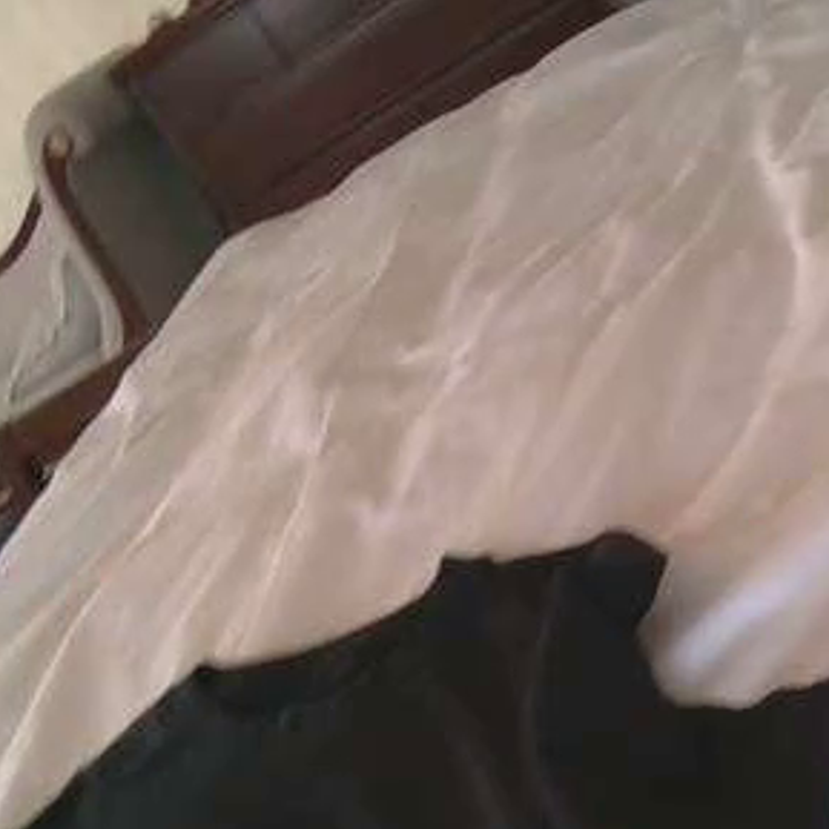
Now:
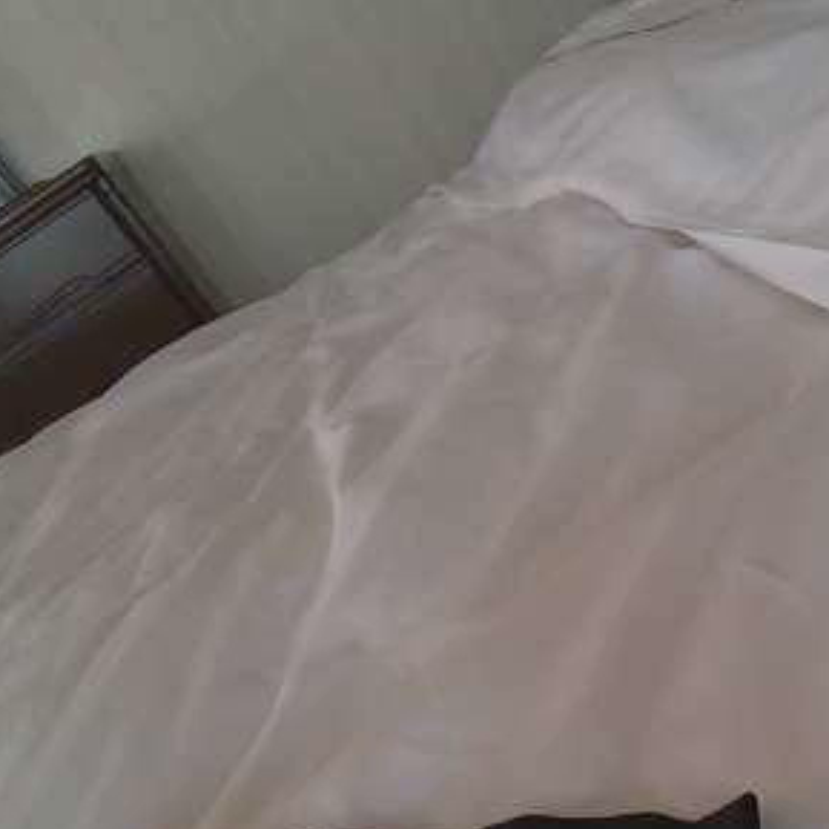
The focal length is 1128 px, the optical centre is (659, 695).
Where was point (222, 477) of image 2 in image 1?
[673, 196]
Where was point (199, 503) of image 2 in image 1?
[655, 219]
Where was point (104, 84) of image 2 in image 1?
out of view
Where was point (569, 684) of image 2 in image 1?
out of view
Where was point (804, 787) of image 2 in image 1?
out of view
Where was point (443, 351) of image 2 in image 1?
out of view
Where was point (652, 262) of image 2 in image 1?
out of view
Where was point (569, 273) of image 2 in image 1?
out of view
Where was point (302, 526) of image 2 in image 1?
[766, 264]
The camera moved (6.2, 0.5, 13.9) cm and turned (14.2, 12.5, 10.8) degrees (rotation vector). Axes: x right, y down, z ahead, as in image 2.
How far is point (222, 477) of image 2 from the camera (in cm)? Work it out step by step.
Same point in image 1: (673, 196)
Lens distortion: small
Without the rotation = (673, 196) rotated by (-14.2, -12.5, -10.8) degrees = (367, 522)
Parallax in x = 367 − 222 = 145 px
Pixels from centre = 367 − 659 = -292 px
Depth = (focal length × move right − pixels from centre × move ahead) / parallax = (1128 × 6.2 − (-292) × 13.9) / 145 = (6993.6 − (-4058.8)) / 145 = 11052.4 / 145 = 76.2 cm
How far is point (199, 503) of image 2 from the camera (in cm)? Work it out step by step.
Same point in image 1: (655, 219)
Lens distortion: small
Without the rotation = (655, 219) rotated by (-14.2, -12.5, -10.8) degrees = (353, 544)
Parallax in x = 353 − 199 = 154 px
Pixels from centre = 353 − 659 = -306 px
Depth = (focal length × move right − pixels from centre × move ahead) / parallax = (1128 × 6.2 − (-306) × 13.9) / 154 = (6993.6 − (-4253.4)) / 154 = 11247 / 154 = 73.0 cm
